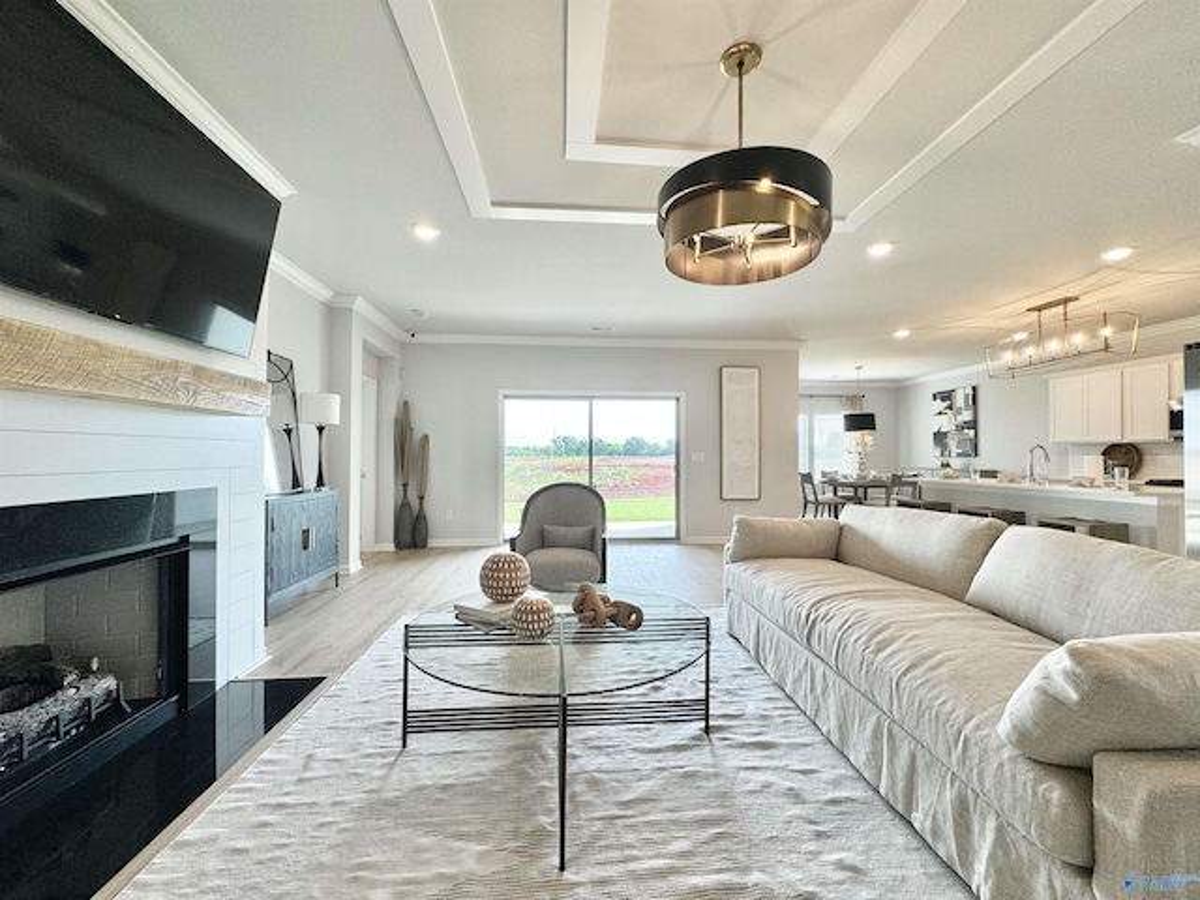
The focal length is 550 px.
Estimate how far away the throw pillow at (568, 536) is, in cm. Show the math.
Endpoints: (541, 536), (594, 538)
Real size ≈ 36.3 cm
Apparent size = sqrt((594 - 541)^2 + (538 - 536)^2) = 53 px
Depth = focal length * real size / apparent size = 550 * 36.3 / 53 = 376.7 cm
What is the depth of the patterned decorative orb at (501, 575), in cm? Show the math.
Endpoints: (505, 551), (505, 603)
Real size ≈ 22.8 cm
Apparent size = 603 - 551 = 52 px
Depth = focal length * real size / apparent size = 550 * 22.8 / 52 = 241.2 cm
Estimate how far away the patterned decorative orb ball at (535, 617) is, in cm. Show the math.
Endpoints: (532, 593), (532, 640)
Real size ≈ 17.7 cm
Apparent size = 640 - 593 = 47 px
Depth = focal length * real size / apparent size = 550 * 17.7 / 47 = 207.1 cm
